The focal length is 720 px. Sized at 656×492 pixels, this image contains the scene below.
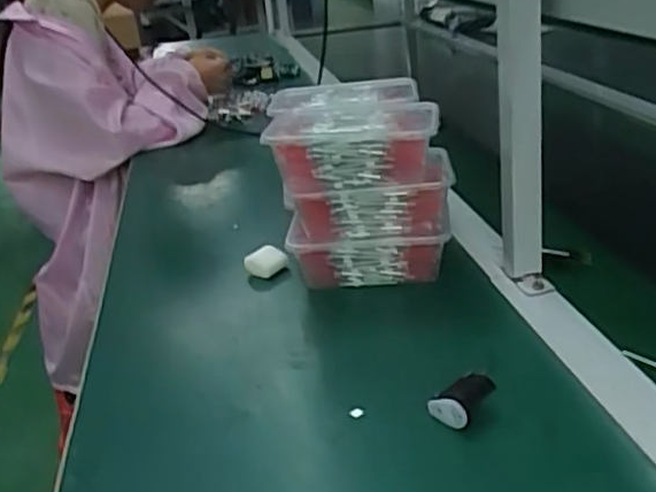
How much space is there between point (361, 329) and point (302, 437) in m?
0.151

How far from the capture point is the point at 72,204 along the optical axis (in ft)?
4.367

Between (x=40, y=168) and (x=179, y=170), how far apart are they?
0.261 meters

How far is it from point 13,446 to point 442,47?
1.599m

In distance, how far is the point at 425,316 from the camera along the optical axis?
681mm

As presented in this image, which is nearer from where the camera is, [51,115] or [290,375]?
[290,375]

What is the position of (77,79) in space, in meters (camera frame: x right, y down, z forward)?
(-0.397, -0.264, 1.174)

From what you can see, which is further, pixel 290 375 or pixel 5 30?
pixel 5 30

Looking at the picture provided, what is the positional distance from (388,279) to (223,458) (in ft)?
0.856

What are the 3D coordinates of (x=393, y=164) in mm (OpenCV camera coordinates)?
(61, -75, 671)

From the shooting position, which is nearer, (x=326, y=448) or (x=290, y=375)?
(x=326, y=448)

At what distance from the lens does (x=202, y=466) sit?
54.3 centimetres

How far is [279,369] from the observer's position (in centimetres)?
61.2

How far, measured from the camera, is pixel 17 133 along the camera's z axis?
126.0 centimetres

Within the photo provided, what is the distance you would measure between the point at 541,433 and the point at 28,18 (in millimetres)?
1038

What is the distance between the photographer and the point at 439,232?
69.9 centimetres

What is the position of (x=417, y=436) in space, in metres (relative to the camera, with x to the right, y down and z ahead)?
(0.067, 0.141, 0.536)

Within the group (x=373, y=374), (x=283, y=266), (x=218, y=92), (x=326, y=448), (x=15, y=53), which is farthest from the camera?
(x=218, y=92)

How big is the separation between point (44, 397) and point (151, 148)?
3.674 feet

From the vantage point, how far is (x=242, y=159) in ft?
3.733

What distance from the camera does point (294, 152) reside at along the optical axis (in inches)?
26.43

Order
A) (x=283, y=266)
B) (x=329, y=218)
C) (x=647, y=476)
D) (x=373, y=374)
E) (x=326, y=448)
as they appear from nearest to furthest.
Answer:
(x=647, y=476)
(x=326, y=448)
(x=373, y=374)
(x=329, y=218)
(x=283, y=266)

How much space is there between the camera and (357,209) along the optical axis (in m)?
0.688
